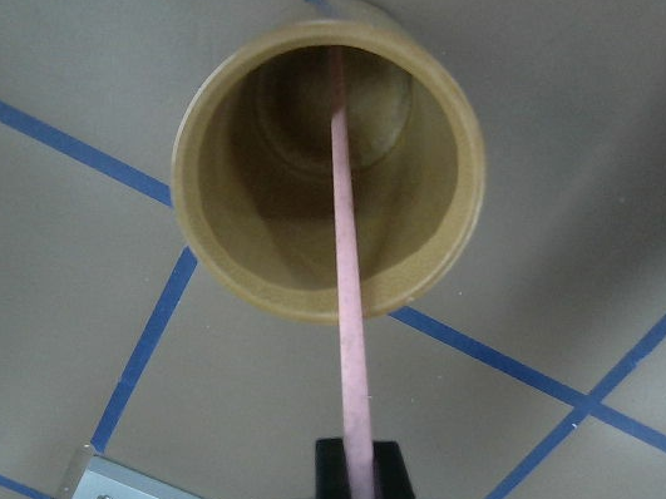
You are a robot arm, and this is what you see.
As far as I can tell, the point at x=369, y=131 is 262mm from the camera.
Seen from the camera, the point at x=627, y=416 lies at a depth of 333mm.
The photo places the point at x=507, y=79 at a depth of 257mm.
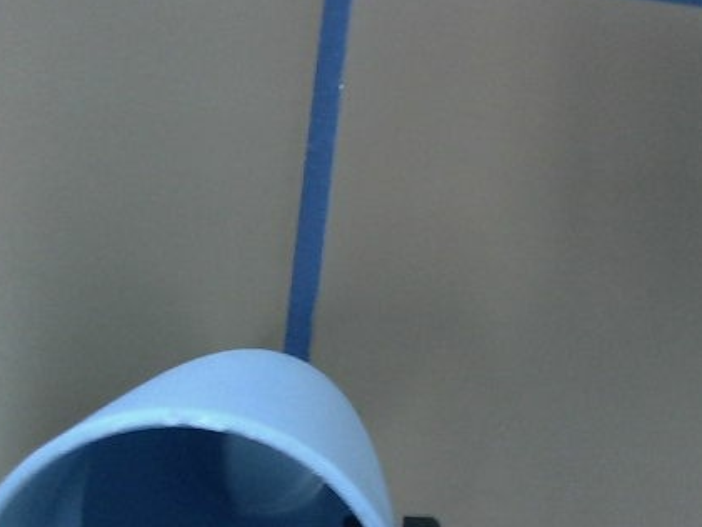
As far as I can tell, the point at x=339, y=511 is 231mm from the camera.
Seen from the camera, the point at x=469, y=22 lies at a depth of 266mm.
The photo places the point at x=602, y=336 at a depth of 267mm.
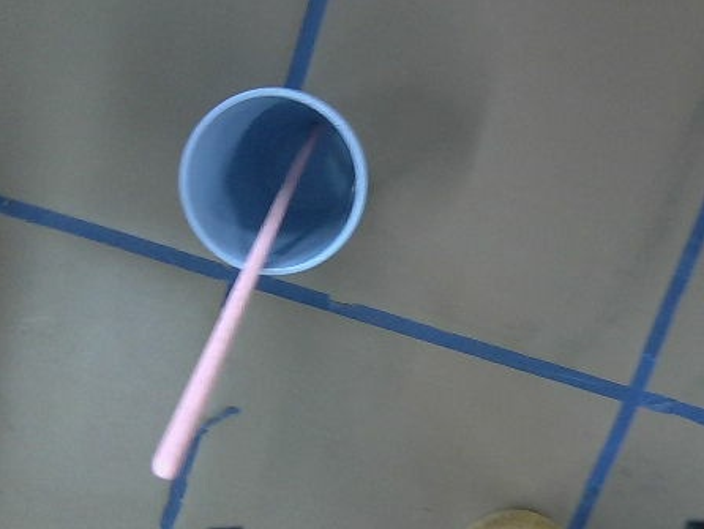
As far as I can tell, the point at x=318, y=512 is 458mm from the camera.
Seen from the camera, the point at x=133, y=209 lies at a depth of 431mm.
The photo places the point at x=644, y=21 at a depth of 379mm.
